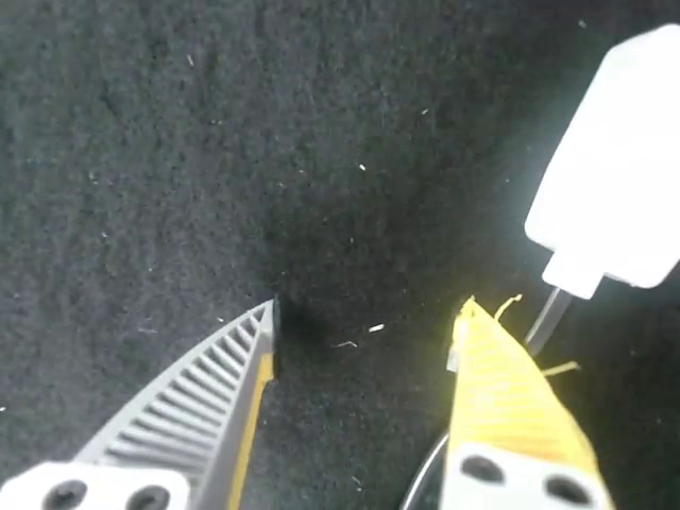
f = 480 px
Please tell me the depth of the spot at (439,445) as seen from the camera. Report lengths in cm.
Looks like 13.3 centimetres.
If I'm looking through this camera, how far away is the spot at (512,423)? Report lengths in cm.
Approximately 8.5 centimetres.
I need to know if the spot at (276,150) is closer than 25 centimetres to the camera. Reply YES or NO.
YES
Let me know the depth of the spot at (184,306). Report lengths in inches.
Estimated at 5.1 inches.
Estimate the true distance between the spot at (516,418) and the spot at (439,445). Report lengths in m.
About 0.053 metres.
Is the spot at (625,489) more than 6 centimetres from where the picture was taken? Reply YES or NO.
YES
